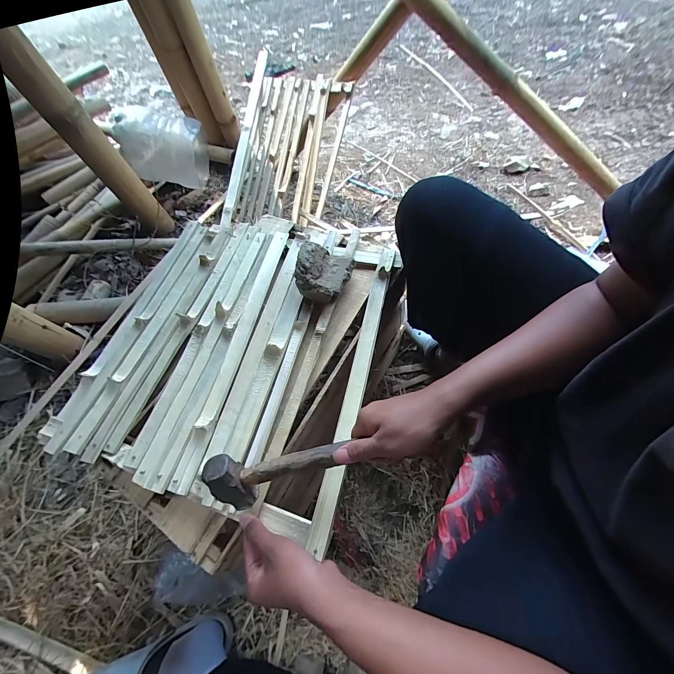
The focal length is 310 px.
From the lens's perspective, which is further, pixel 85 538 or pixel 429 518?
pixel 85 538

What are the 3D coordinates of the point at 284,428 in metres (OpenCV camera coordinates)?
(-0.076, 0.134, 0.454)

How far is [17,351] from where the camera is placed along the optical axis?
2.663 feet

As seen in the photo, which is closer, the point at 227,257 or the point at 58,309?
the point at 227,257

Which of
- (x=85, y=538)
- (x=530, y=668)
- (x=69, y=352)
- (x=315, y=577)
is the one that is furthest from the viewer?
(x=69, y=352)

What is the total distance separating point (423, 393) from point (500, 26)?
2393 mm

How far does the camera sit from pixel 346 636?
0.299m

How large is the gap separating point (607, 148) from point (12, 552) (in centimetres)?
214.6

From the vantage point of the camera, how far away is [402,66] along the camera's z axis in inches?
65.78

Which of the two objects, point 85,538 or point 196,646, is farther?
point 85,538

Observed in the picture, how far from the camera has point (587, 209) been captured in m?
1.062

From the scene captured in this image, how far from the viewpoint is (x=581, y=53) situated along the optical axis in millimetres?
1512

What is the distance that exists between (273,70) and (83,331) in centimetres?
180.0

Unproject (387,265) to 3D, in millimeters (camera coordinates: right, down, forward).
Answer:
(93, -129, 565)

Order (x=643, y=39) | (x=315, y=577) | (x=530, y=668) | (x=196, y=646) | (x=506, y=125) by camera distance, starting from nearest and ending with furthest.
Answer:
(x=530, y=668), (x=315, y=577), (x=196, y=646), (x=506, y=125), (x=643, y=39)

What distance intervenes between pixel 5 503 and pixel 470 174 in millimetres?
1725

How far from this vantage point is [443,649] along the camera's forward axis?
0.928 ft

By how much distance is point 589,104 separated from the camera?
130.1cm

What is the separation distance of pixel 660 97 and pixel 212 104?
5.798 ft

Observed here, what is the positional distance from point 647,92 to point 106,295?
2215 mm

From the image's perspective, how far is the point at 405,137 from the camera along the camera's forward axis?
1360 mm

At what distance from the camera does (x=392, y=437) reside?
32.7 cm

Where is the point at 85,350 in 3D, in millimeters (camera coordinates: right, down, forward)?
(-712, 38, 881)
